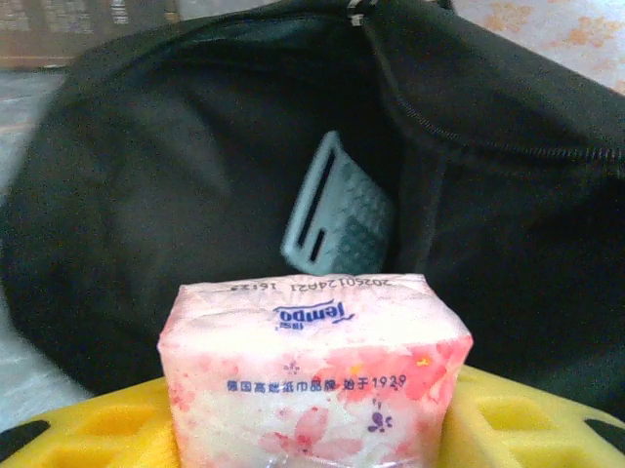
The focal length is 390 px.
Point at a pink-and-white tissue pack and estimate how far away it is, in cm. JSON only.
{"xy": [312, 370], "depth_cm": 6.0}
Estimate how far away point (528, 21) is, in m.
0.429
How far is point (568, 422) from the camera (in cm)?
6.0
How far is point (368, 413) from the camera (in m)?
0.062
